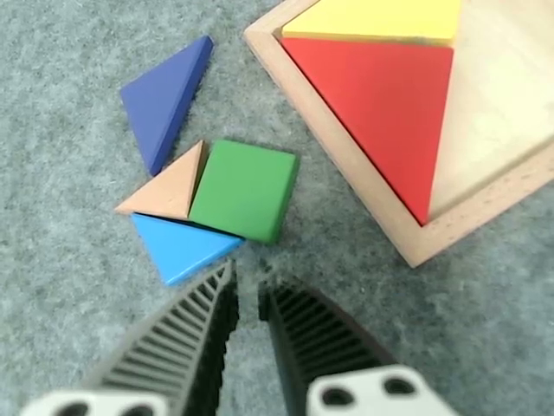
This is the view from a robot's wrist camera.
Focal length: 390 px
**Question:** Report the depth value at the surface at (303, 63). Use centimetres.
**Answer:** 16.3 centimetres

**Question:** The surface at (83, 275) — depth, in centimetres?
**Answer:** 17.5 centimetres

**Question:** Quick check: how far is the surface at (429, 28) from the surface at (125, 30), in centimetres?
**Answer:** 14.7 centimetres

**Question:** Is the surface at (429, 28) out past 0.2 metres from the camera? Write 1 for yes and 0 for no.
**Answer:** 0

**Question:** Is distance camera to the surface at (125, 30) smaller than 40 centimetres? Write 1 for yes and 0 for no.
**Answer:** 1

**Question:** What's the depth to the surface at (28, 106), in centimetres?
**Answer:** 20.7 centimetres

